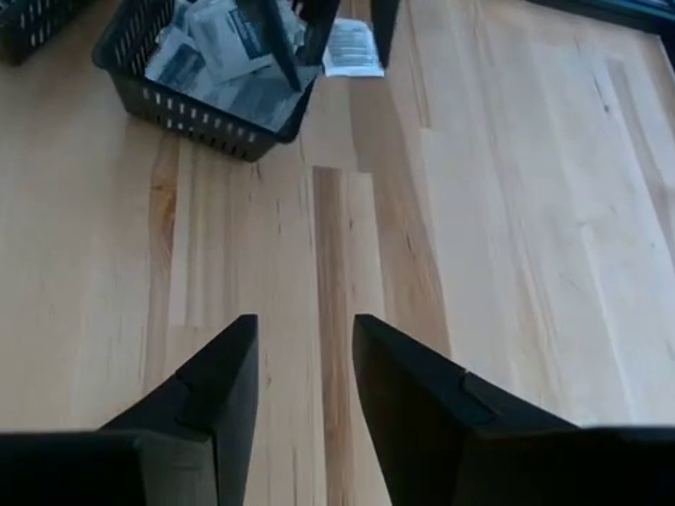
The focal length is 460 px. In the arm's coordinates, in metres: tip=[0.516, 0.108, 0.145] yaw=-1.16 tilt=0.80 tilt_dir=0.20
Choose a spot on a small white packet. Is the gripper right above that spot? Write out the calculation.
Small white packet: pixel (352, 55)
Spot straight below the gripper: (230, 398)
Gap right in the picture ≈ 0.082 m
Gap up in the picture ≈ 0.254 m
Picture right, in the arm's axes = (cos(yaw), sin(yaw)) = (cos(-1.16), sin(-1.16)) = (0.399, -0.917)
Picture up, in the arm's axes = (-sin(yaw), cos(yaw)) = (0.917, 0.399)
Move = gap right * picture right + gap up * picture up = 0.082 * (0.399, -0.917) + 0.254 * (0.917, 0.399) = (0.266, 0.026) m
Target = tip + move = (0.516, 0.108) + (0.266, 0.026) = (0.782, 0.134) m
Length of the move = sqrt(0.266^2 + 0.026^2) = 0.267 m
Lined up (within 0.02 m)? 0.267 >= 0.02, so no
